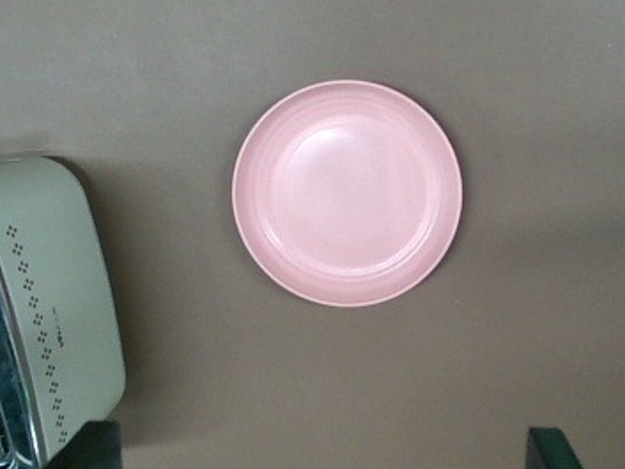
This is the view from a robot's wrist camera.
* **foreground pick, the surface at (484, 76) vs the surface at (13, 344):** The surface at (13, 344)
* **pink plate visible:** Y
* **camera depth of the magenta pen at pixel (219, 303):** Magenta pen not found
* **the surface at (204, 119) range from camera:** 613mm
